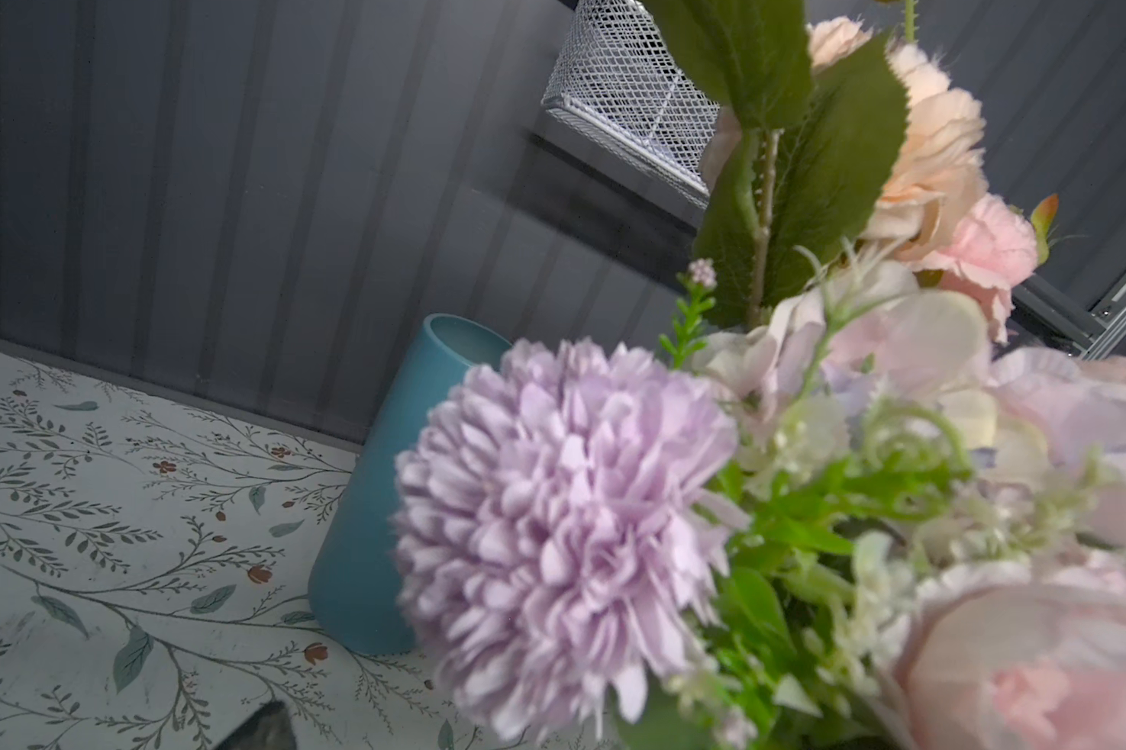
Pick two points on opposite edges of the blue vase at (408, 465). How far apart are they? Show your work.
Real span ≈ 22.2 cm
Edges: (349, 649), (456, 317)
Span in pixels = √((456 - 349)² + (649 - 317)²) = 349 px
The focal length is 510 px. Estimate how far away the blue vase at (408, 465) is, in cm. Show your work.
Distance from the camera = focal length · real span / span in pixels = 510 · 22.2 / 349 = 32.4 cm
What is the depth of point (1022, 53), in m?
0.51
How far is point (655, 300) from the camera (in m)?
0.57
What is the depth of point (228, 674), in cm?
31.0
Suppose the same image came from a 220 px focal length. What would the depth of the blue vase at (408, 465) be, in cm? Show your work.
Distance from the camera = focal length · real span / span in pixels = 220 · 22.2 / 349 = 14.0 cm
